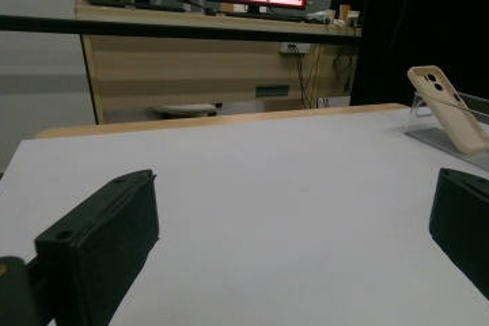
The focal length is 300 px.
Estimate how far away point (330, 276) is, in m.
0.221
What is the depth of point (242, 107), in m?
2.249
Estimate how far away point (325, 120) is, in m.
0.547
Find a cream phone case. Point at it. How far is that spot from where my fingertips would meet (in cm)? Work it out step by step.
Where the fingertips would meet: pixel (286, 182), depth ~ 11.4 cm
Cream phone case: pixel (469, 137), depth ~ 45.4 cm
Forward = object depth - fingertip depth = 45.4 - 11.4 = 34.0 cm
Right of the fingertips ~ 31.3 cm
Down from the fingertips ~ -4.7 cm
Distance = sqrt(forward**2 + right**2 + down**2) = sqrt(34.0**2 + 31.3**2 + (-4.7)**2) = 46.5 cm
